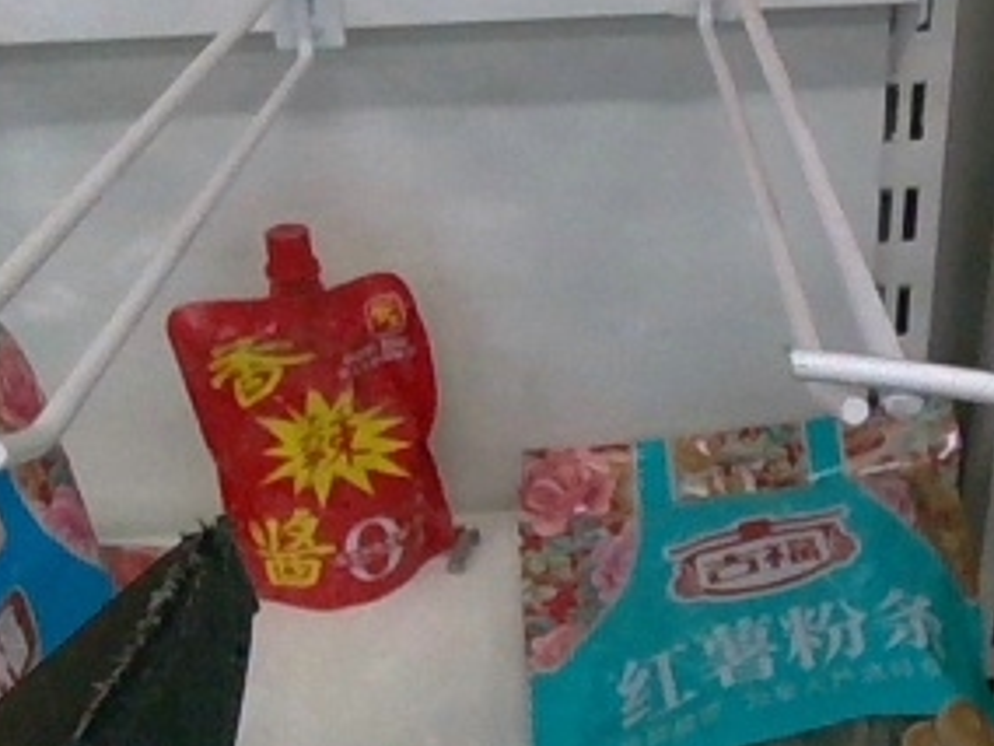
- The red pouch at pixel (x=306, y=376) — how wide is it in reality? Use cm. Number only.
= 9.0
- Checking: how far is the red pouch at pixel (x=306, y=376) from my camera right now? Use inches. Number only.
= 21.8
